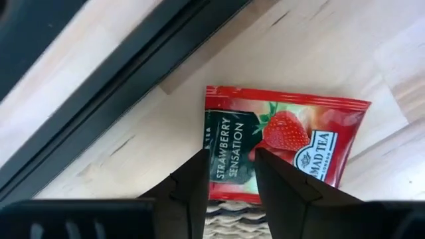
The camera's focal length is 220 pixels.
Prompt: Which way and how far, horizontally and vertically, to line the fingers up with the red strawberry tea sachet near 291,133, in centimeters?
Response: right: 2.6 / up: 1.6

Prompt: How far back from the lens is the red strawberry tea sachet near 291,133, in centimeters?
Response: 9.9

